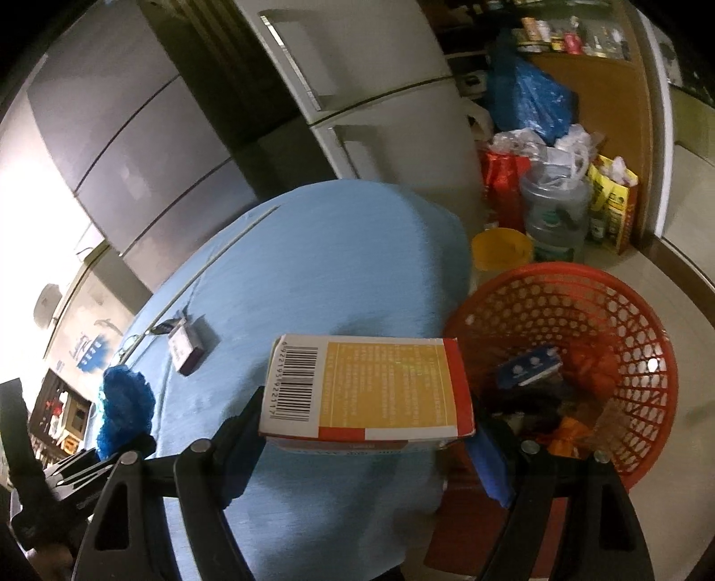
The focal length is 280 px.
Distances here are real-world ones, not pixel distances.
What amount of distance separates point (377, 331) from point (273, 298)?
0.519 ft

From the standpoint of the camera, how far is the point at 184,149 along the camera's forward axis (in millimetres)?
567

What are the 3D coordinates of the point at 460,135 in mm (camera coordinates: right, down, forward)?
(343, -621, 762)

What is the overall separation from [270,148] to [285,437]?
4.900ft

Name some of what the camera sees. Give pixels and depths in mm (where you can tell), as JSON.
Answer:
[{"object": "barcode", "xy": [296, 383], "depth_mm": 98}, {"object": "red mesh basket", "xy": [581, 309]}, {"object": "yellow tub", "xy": [502, 248], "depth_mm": 799}]

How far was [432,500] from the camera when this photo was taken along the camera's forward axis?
0.147 meters

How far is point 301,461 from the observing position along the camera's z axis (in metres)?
0.168

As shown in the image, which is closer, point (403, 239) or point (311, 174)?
point (403, 239)

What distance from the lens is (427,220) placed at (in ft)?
0.983

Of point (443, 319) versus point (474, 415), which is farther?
point (443, 319)

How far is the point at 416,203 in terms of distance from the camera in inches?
13.30

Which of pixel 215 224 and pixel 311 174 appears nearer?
pixel 215 224

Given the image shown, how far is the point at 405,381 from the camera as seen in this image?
0.098 m

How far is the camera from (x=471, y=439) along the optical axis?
8.8 centimetres

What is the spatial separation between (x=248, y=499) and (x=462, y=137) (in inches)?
41.91

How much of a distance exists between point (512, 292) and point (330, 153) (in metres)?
0.720

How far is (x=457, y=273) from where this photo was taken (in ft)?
0.910

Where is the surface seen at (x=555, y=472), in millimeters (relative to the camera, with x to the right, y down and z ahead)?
(53, 44, 52)
